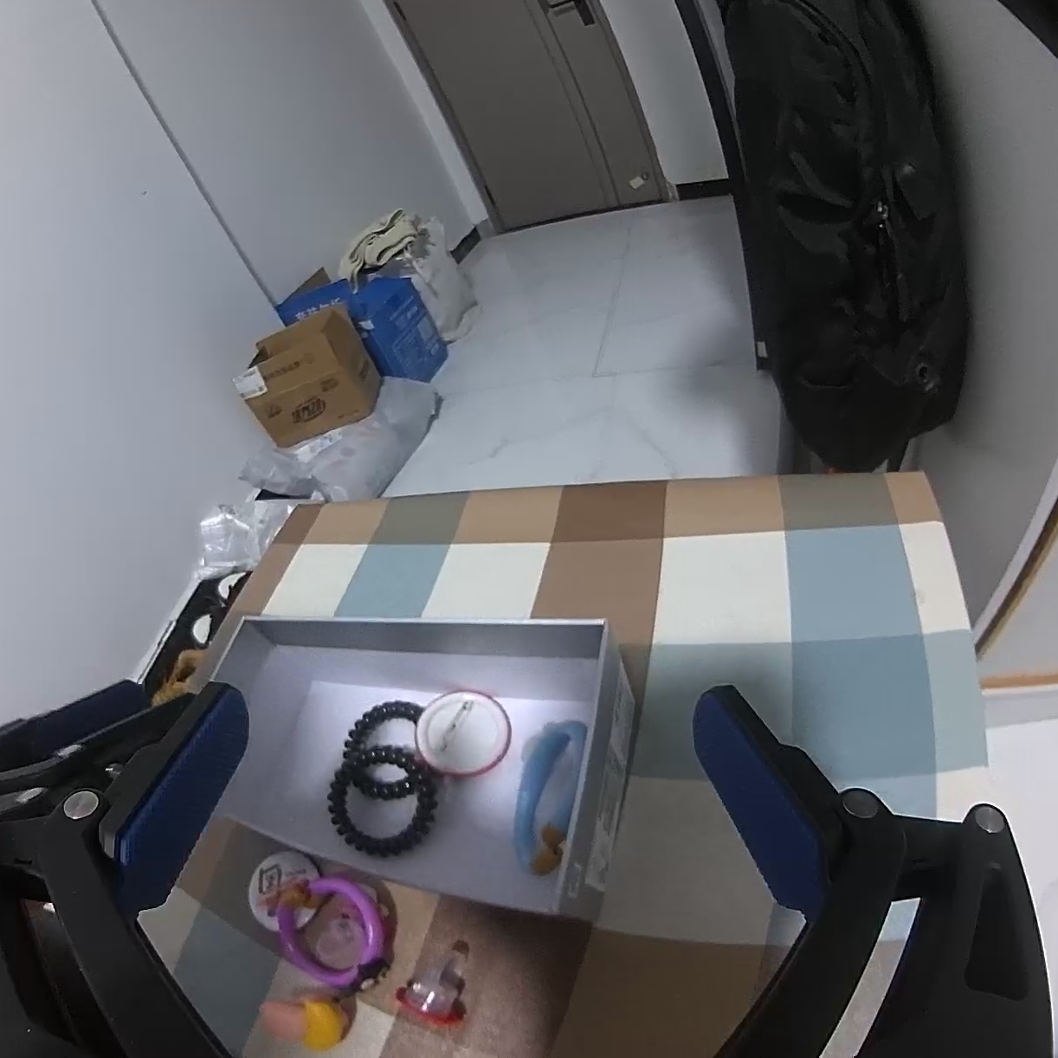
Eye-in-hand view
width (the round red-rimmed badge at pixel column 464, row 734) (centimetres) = 4.3
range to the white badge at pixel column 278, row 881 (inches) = 7.8
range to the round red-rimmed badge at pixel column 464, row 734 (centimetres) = 22.4
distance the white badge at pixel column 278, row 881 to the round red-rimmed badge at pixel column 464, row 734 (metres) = 0.118
